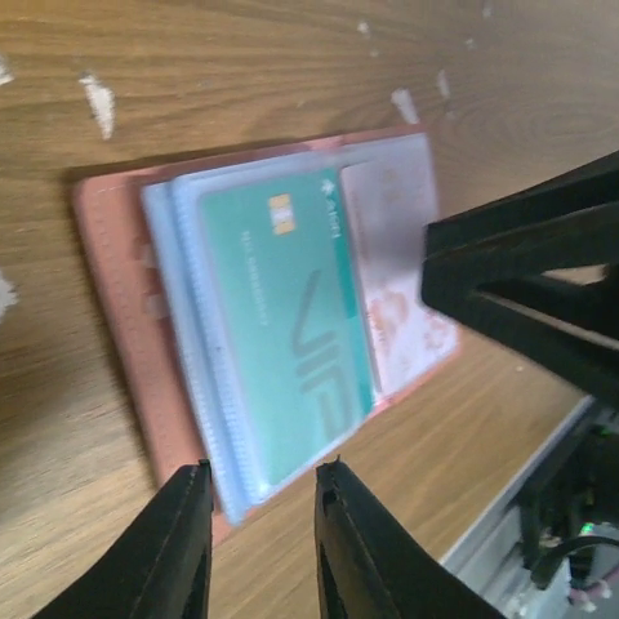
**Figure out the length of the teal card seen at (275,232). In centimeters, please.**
I'd say 8.7 cm.

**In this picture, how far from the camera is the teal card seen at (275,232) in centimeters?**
The teal card seen at (275,232) sits about 14.5 cm away.

